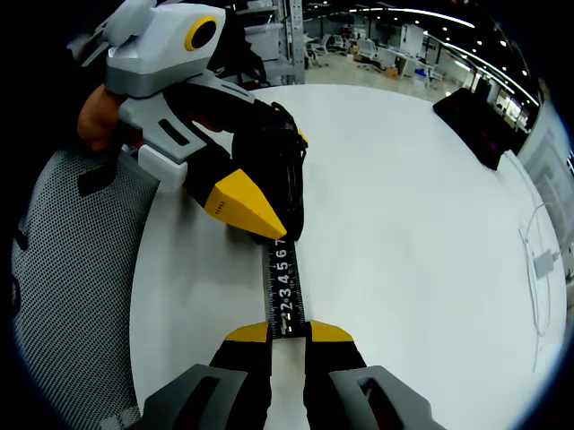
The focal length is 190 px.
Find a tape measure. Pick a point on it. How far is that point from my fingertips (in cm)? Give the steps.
Where the fingertips would meet: pixel (294, 314), depth ~ 12.5 cm
Tape measure: pixel (283, 297), depth ~ 11.3 cm
Forward = object depth - fingertip depth = 11.3 - 12.5 = -1.2 cm
Right of the fingertips ~ -0.7 cm
Down from the fingertips ~ -1.8 cm
Total distance = sqrt(forward**2 + right**2 + down**2) = sqrt((-1.2)**2 + (-0.7)**2 + (-1.8)**2) = 2.3 cm
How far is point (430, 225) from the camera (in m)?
0.152
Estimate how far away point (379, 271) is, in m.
0.137
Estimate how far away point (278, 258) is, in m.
0.126
